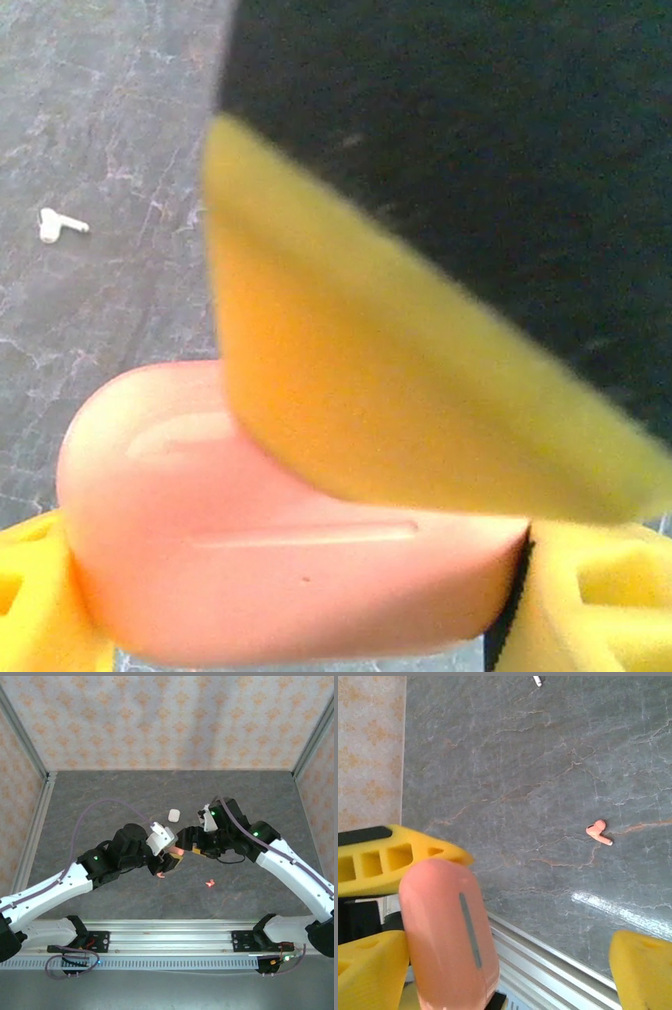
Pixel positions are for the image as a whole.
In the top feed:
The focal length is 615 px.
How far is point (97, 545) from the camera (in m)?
0.069
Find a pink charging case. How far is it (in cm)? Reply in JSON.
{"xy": [263, 549], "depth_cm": 6.8}
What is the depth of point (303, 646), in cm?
7.2
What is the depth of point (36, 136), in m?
0.465
